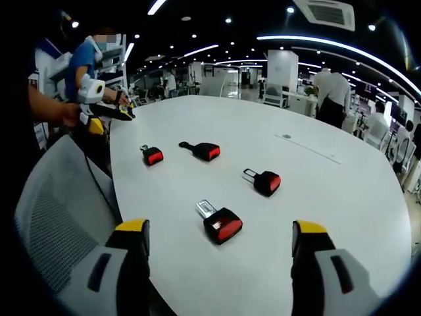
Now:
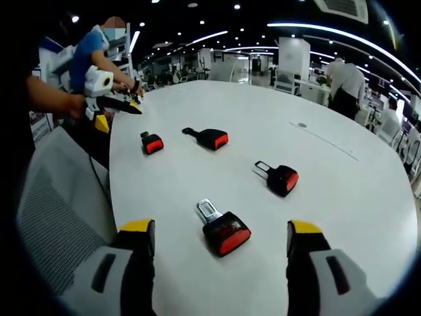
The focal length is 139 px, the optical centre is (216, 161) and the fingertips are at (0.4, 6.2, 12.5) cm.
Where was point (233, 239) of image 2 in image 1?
[229, 228]
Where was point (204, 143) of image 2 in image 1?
[199, 155]
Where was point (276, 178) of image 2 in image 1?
[261, 182]
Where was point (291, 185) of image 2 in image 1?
[274, 186]
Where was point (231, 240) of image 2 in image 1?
[227, 229]
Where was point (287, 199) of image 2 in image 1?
[272, 198]
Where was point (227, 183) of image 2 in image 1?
[220, 187]
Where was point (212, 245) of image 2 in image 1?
[211, 235]
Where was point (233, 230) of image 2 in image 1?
[228, 220]
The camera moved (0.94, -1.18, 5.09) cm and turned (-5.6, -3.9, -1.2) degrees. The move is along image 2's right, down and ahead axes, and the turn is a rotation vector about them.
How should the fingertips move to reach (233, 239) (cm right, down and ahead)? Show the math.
In image 1: (229, 228)
Lens distortion: too large to triangulate
Estimated depth: about 14.5 cm
Right of the camera: about 2.1 cm
Down from the camera: about 9.3 cm
Offset = (right, down, depth) - fingertips = (2.1, 9.3, 14.5) - (0.4, 6.2, 12.5) = (1.7, 3.1, 2.0) cm
If I closed now, would that point be between the fingertips? no
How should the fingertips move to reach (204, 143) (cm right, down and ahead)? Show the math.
In image 1: (199, 155)
Lens distortion: small
Without the rotation = (199, 155) rotated by (5.6, 3.9, 1.2) degrees = (209, 141)
Disparity in x = 209 - 204 = 5 px, too small to triangulate
Estimated depth: about 33.7 cm
Right of the camera: about -2.7 cm
Down from the camera: about -4.2 cm
Offset = (right, down, depth) - fingertips = (-2.7, -4.2, 33.7) - (0.4, 6.2, 12.5) = (-3.1, -10.4, 21.2) cm
If I closed now, would that point be between the fingertips? no
